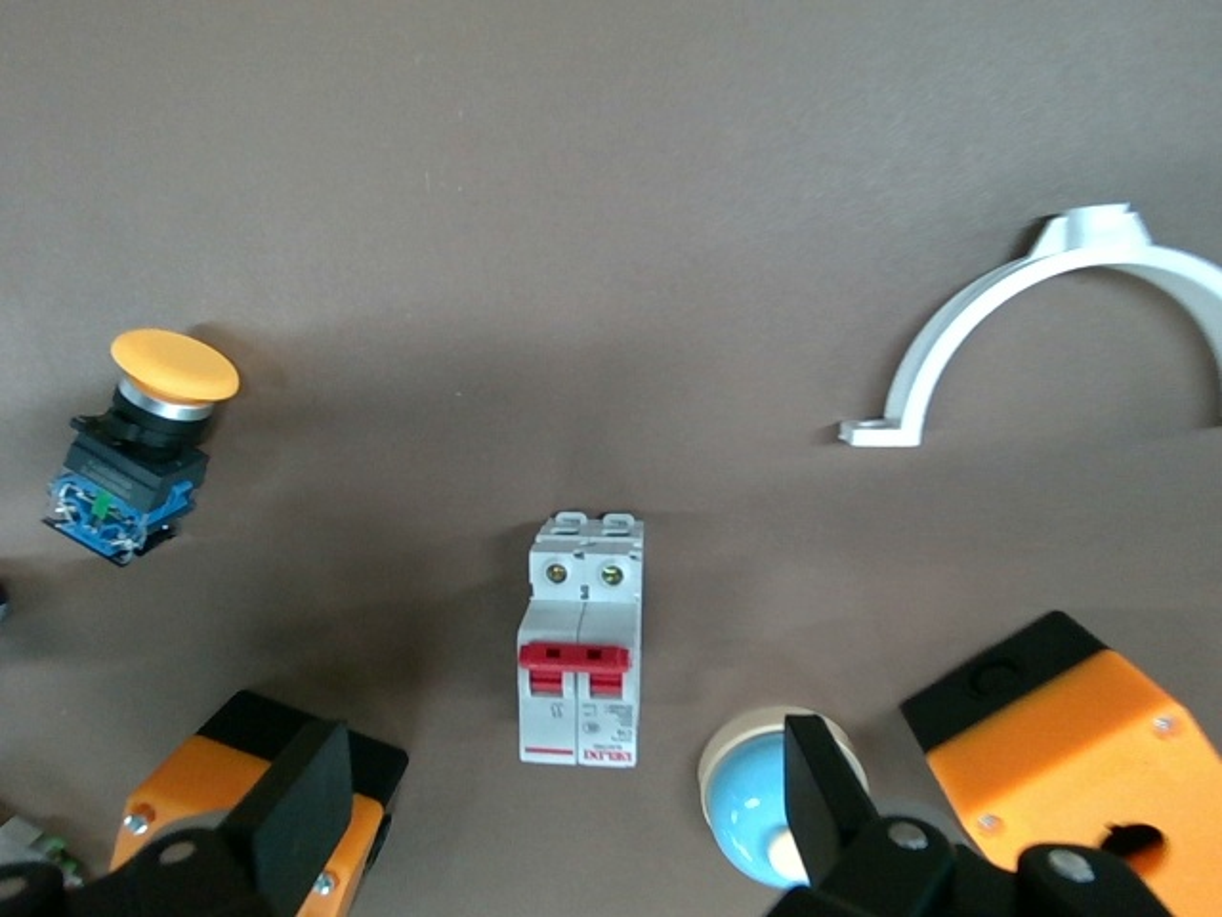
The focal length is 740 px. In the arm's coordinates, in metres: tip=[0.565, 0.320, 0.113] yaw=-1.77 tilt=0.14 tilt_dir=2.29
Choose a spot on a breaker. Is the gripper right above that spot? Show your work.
Breaker: at (579, 635)
Spot straight below the gripper: (595, 613)
Gap right in the picture ≈ -0.004 m
Gap up in the picture ≈ -0.004 m
Picture right, in the arm's axes = (cos(yaw), sin(yaw)) = (cos(-1.77), sin(-1.77)) = (-0.198, -0.980)
Picture up, in the arm's axes = (-sin(yaw), cos(yaw)) = (0.980, -0.198)
Move = gap right × picture right + gap up × picture up = -0.004 × (-0.198, -0.980) + (-0.004) × (0.980, -0.198) = (-0.003, 0.005) m
Goal = tip + move = (0.565, 0.320) + (-0.003, 0.005) = (0.562, 0.325) m
Distance to move = √((-0.003)² + 0.005²) = 0.006 m
Lined up (within 0.02 m)? 0.006 < 0.02, so yes
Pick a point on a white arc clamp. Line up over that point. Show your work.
White arc clamp: at (1089, 237)
Spot straight below the gripper: (595, 613)
Gap right in the picture ≈ 0.152 m
Gap up in the picture ≈ 0.110 m
Picture right, in the arm's axes = (cos(yaw), sin(yaw)) = (cos(-1.77), sin(-1.77)) = (-0.198, -0.980)
Picture up, in the arm's axes = (-sin(yaw), cos(yaw)) = (0.980, -0.198)
Move = gap right × picture right + gap up × picture up = 0.152 × (-0.198, -0.980) + 0.110 × (0.980, -0.198) = (0.078, -0.171) m
Goal = tip + move = (0.565, 0.320) + (0.078, -0.171) = (0.643, 0.149) m
Distance to move = √(0.078² + (-0.171)²) = 0.188 m
Lined up to begin with (within 0.02 m)? 0.188 ≥ 0.02, so no
